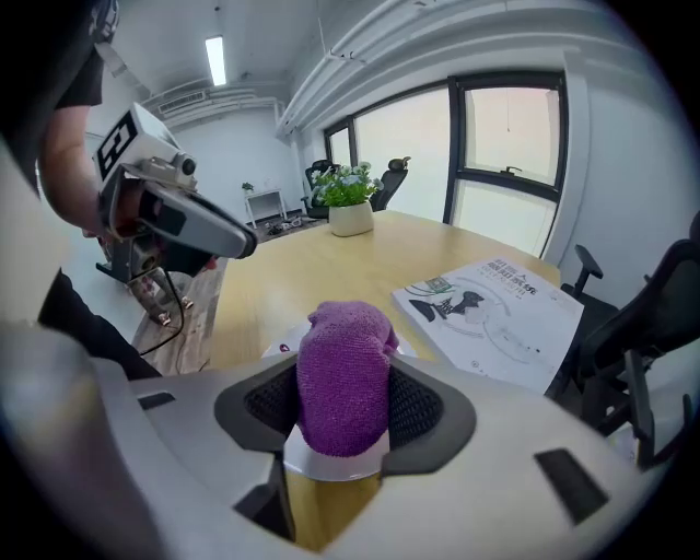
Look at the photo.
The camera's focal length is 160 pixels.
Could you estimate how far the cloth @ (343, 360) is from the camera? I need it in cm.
6.9 centimetres.
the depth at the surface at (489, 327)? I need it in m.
0.142 metres.
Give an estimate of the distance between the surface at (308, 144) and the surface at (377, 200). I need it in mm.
2414 millimetres.
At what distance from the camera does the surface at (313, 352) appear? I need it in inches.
2.9 inches.
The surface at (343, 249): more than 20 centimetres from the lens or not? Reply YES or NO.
YES.
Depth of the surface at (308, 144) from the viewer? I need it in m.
2.830 metres.
